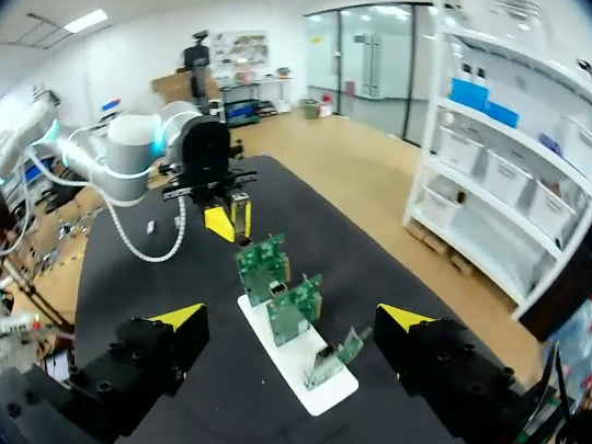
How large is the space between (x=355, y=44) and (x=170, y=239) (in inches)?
165.20

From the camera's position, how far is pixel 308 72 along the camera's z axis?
4189 millimetres

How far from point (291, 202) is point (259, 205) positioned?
8.1 centimetres

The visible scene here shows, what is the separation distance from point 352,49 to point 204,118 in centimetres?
419.8

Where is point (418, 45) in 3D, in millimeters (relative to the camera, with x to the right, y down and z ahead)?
(1661, -2455, 2153)

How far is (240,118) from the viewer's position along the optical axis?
11.746 feet

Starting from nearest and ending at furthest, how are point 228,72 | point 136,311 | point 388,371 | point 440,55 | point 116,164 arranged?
point 388,371 < point 116,164 < point 136,311 < point 440,55 < point 228,72

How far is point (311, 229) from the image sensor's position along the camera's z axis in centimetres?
50.7

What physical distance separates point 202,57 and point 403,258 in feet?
8.014

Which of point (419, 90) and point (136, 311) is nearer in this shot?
point (136, 311)

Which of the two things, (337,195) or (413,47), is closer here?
(337,195)

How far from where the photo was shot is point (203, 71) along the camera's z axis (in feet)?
5.766

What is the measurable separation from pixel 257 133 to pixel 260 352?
11.136 ft

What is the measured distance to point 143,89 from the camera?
269.9 centimetres

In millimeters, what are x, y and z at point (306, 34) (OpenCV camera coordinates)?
(190, -3859, 3597)

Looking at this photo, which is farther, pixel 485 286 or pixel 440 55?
pixel 485 286

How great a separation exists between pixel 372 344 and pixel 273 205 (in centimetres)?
39.9

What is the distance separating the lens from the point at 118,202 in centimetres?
33.7

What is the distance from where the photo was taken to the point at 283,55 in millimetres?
3671

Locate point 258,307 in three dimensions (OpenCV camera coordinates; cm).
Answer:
(-6.2, 13.9, 35.6)

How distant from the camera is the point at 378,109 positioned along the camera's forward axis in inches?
132.27

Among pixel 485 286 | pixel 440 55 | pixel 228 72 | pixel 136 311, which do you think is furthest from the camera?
pixel 228 72

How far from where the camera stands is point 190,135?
258 mm
